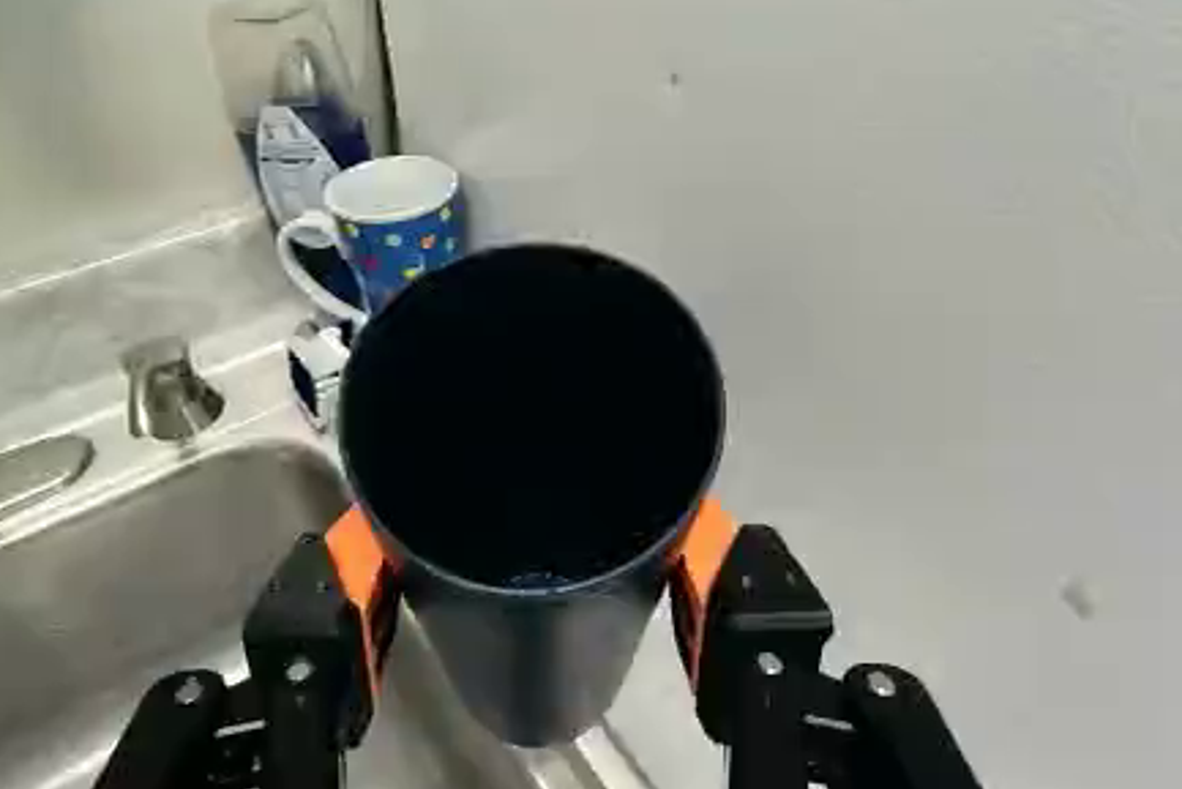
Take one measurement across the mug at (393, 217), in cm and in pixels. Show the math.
True size ≈ 14.0 cm
Edge pixels: (297, 284), (454, 175)
Apparent size = √((454 − 297)² + (284 − 175)²) = 191 px
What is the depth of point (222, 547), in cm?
49.0
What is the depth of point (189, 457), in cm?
45.4
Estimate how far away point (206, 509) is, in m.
0.470
